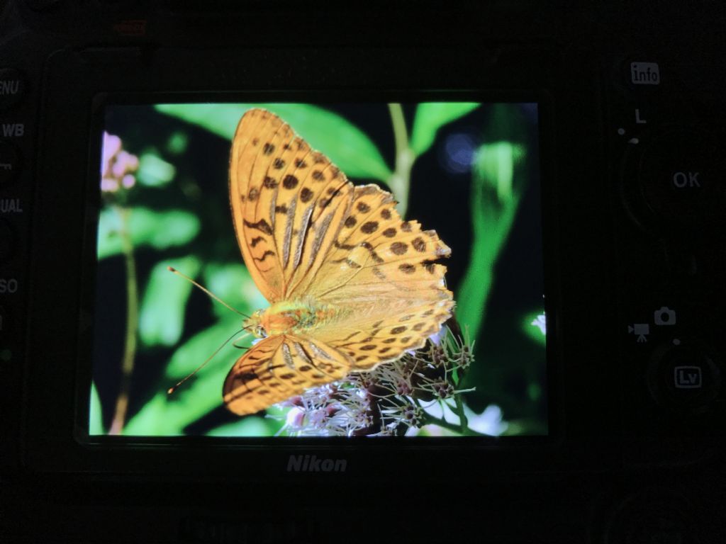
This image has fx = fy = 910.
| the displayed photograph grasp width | 64 mm. |
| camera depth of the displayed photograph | 136 mm. |
